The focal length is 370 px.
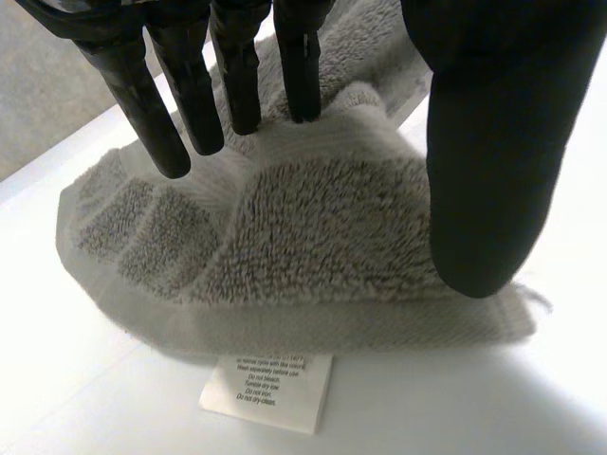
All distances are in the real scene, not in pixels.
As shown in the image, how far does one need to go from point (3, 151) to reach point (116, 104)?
174 mm

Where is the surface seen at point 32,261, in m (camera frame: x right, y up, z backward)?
(-0.223, -0.025, -0.303)

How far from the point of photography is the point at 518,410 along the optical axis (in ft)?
0.389

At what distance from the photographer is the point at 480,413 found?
0.121 meters

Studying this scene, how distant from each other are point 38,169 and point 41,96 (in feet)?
0.378

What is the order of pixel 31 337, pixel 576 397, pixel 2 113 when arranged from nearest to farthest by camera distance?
pixel 576 397, pixel 31 337, pixel 2 113

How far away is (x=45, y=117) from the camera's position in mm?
555

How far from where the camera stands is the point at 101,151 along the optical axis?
44.0cm

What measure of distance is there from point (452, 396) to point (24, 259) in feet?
1.134

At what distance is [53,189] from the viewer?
41.4cm

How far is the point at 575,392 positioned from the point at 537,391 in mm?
11

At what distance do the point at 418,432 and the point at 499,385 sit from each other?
32mm

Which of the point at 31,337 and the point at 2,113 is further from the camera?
the point at 2,113

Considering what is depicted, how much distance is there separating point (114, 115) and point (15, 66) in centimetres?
14.1

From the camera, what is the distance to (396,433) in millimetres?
124

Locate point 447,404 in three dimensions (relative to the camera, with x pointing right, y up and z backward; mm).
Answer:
(48, -59, -125)

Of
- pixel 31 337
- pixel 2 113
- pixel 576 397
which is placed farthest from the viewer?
pixel 2 113

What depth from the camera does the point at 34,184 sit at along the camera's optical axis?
0.465 metres

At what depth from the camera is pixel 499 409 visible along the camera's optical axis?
120 mm

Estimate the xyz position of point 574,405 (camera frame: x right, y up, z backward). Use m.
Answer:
(0.085, -0.055, -0.116)

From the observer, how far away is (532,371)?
4.90 inches

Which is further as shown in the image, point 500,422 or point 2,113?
point 2,113

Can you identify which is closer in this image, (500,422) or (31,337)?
(500,422)
